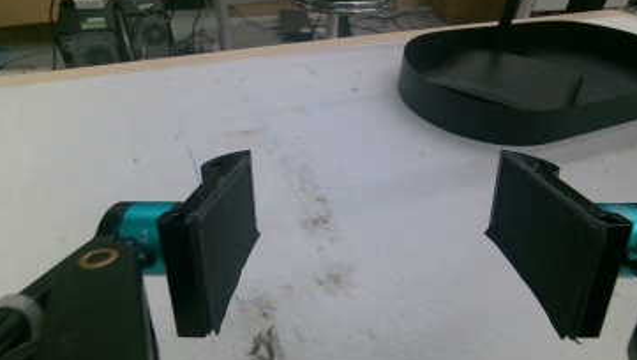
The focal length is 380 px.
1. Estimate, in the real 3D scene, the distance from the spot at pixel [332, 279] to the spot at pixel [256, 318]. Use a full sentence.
The 3D distance between the spot at pixel [332, 279] and the spot at pixel [256, 318] comes to 39 mm.
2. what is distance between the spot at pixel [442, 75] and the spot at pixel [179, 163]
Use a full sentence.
The direct distance between the spot at pixel [442, 75] and the spot at pixel [179, 163] works out to 239 mm.
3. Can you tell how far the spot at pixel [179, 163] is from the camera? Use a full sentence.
The photo places the spot at pixel [179, 163] at a depth of 248 mm.
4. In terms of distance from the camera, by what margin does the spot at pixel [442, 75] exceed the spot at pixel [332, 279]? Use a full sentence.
Depth-wise, the spot at pixel [442, 75] exceeds the spot at pixel [332, 279] by 161 mm.
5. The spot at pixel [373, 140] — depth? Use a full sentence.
The depth of the spot at pixel [373, 140] is 273 mm.
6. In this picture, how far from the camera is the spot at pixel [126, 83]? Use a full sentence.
The spot at pixel [126, 83] is at a depth of 328 mm.
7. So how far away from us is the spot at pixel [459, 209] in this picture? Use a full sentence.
In camera coordinates, the spot at pixel [459, 209] has a depth of 221 mm.
